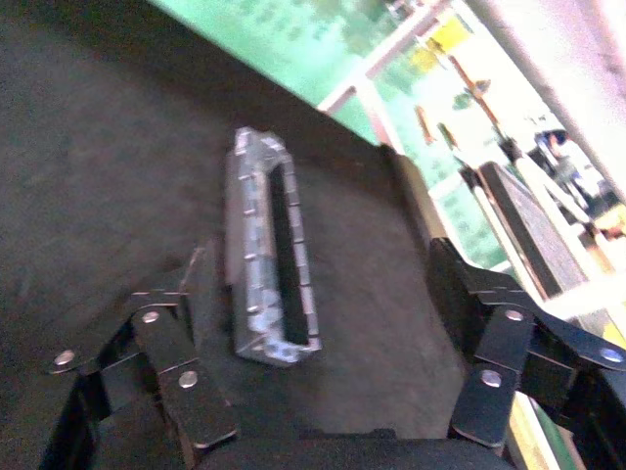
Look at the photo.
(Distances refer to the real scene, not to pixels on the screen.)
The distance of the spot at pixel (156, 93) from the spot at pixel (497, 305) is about 205 mm.
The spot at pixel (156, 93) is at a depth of 234 mm.
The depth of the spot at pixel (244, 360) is 182 mm.
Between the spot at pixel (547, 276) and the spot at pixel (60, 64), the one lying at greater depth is the spot at pixel (547, 276).
